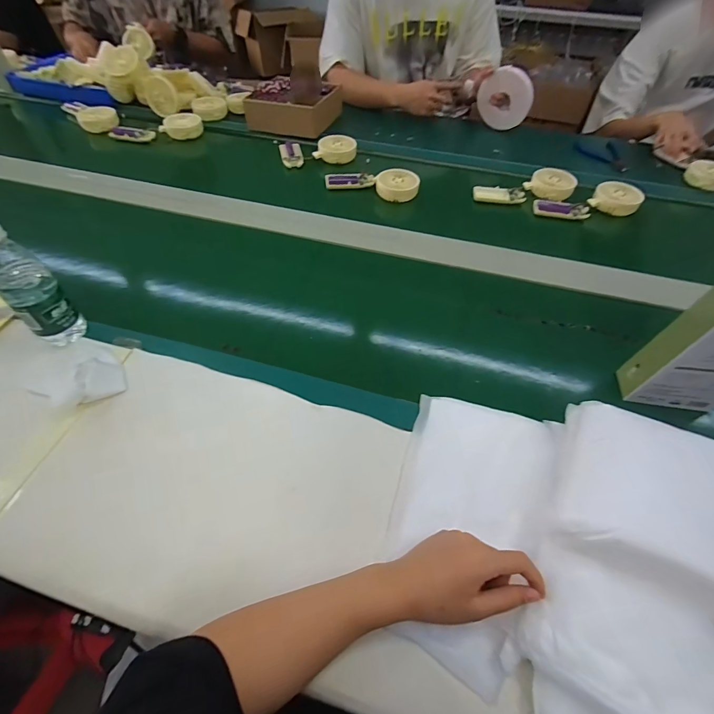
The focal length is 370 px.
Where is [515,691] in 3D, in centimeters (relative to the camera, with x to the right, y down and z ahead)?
(13.4, 28.2, 31.3)

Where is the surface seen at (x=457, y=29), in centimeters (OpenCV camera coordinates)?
(28.9, -93.7, 106.2)

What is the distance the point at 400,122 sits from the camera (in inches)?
42.74

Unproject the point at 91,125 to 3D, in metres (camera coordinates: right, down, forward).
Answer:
(-0.672, -0.588, 0.940)

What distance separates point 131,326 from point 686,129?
1.29 meters

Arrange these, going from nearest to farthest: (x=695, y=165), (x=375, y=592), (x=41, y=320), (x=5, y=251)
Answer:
(x=375, y=592), (x=5, y=251), (x=41, y=320), (x=695, y=165)

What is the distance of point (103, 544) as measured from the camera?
0.39 m

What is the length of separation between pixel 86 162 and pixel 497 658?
170.7cm

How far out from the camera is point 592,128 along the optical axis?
117.9cm

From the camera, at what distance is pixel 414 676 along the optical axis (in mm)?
319

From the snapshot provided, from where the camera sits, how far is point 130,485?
0.43m

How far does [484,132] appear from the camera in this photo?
1.03 meters

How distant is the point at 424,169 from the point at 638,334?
526mm

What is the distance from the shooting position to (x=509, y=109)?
95.2 cm

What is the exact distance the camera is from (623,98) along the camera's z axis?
107.0 cm

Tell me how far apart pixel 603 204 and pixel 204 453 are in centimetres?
88.1

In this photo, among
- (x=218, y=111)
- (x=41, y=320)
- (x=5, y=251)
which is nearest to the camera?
(x=5, y=251)

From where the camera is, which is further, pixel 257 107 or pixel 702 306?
pixel 257 107

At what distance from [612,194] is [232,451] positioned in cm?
87.8

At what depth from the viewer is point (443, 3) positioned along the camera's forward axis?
1.02 meters

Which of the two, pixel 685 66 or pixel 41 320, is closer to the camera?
pixel 41 320

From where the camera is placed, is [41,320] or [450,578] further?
[41,320]

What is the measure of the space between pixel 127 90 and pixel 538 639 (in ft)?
4.61
